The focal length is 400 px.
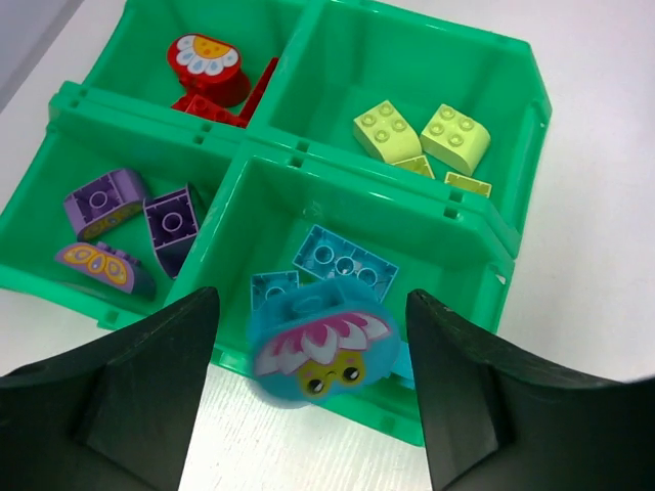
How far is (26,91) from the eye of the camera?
35.1 cm

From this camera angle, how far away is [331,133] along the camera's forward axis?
0.312 meters

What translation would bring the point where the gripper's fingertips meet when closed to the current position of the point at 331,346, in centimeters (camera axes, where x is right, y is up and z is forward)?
(0.9, -2.3, 2.1)

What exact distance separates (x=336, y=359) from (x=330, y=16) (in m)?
0.221

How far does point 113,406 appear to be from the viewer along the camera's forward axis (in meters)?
0.079

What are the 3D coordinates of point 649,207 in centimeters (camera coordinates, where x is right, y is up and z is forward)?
(23.8, 3.3, 28.8)

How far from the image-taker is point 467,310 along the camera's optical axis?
240 millimetres

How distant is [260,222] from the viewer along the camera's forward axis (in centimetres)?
26.3

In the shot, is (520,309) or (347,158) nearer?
(347,158)

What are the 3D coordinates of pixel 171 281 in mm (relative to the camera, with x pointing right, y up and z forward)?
(-110, -22, 289)

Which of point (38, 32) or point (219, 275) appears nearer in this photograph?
point (219, 275)

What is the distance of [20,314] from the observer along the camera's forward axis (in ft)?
0.958

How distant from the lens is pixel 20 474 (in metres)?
0.060

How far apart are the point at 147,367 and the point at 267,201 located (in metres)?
0.176

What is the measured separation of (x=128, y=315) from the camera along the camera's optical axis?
0.678 feet

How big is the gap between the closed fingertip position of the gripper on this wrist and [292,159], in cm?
10.0

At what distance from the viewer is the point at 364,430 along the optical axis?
0.257 meters

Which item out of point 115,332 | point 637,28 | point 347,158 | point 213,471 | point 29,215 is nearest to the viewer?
point 115,332

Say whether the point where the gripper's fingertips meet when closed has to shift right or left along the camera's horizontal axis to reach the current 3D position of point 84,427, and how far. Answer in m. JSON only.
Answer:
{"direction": "left", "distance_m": 0.037}

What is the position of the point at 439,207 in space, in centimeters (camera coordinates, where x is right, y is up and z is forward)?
(6.2, 2.4, 21.3)

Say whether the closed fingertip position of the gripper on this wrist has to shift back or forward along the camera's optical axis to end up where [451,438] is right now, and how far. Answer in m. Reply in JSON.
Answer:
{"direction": "back", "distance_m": 0.056}

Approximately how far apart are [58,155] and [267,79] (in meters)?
0.162

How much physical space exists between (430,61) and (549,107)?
0.089 metres

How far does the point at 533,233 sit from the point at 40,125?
1.344ft

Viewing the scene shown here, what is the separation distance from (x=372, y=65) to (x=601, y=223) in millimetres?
203

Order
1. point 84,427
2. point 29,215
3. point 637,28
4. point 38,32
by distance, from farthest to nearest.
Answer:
point 38,32
point 637,28
point 29,215
point 84,427
